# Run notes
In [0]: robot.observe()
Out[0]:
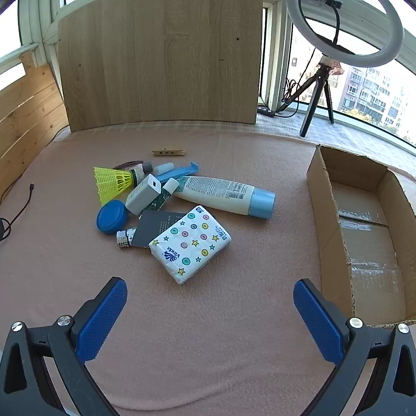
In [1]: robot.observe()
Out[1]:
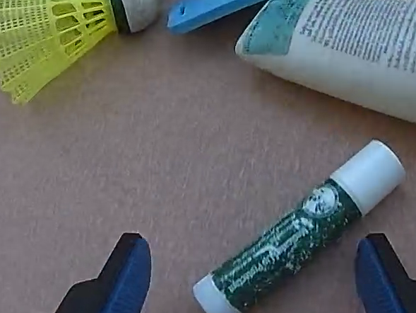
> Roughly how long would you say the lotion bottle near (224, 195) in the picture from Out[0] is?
12.1 centimeters
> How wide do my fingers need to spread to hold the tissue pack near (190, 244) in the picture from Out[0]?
7.1 centimeters
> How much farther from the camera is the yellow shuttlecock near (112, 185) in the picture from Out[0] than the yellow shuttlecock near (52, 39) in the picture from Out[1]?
7.8 centimeters
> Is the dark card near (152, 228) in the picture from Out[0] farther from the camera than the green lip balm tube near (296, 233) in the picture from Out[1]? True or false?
True
